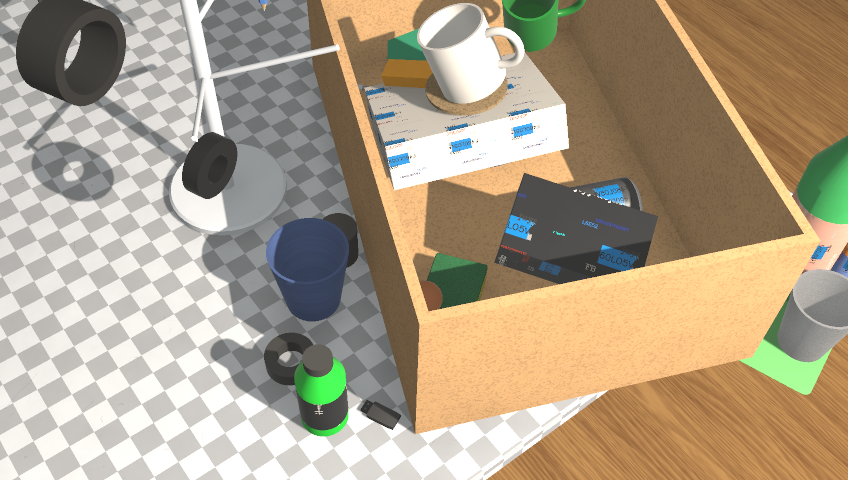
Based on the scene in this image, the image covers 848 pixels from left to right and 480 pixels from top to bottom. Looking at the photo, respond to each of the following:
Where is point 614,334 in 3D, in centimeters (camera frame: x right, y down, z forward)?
(19.2, 9.5, 95.2)

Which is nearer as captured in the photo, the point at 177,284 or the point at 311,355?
the point at 311,355

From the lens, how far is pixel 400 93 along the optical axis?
3.878 feet

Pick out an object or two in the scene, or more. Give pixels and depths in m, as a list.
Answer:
- box [572,233]: 1.049 m
- cup [821,305]: 1.083 m

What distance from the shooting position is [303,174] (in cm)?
123.8

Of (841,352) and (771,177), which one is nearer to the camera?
(771,177)

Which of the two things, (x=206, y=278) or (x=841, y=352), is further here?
(x=841, y=352)

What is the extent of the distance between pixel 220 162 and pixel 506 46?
1.873 ft

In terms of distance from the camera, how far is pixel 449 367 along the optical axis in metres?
0.917

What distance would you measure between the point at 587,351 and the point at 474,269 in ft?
0.642

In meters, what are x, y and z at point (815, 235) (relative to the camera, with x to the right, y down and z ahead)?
(0.379, -0.004, 0.914)

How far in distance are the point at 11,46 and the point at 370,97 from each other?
1.889ft

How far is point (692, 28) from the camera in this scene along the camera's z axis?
2.819 meters

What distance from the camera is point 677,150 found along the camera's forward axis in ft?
3.756

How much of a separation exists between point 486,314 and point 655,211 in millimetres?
439

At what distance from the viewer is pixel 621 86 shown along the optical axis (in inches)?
50.05

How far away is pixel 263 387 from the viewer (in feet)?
3.430

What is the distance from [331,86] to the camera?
3.858 feet
